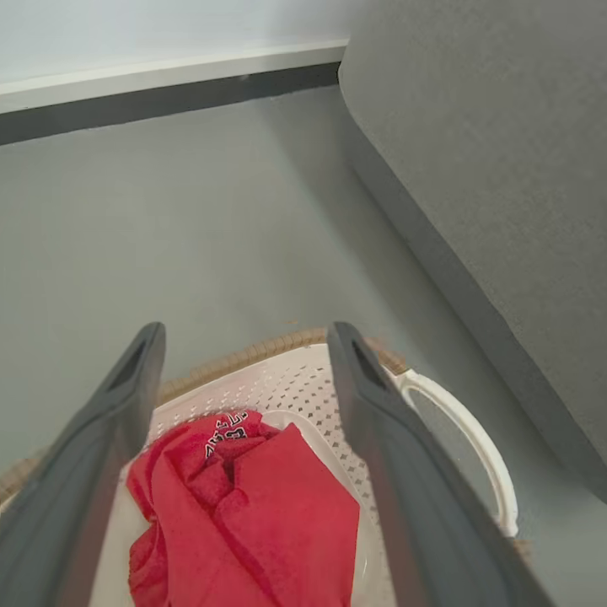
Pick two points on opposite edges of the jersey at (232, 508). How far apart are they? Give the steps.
True size ≈ 17.1 cm
Edge pixels: (139, 508), (359, 508)
Size in the image = 359 - 139 = 220 px
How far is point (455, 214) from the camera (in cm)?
35.9
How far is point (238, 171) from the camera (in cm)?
52.2
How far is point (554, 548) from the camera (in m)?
0.418
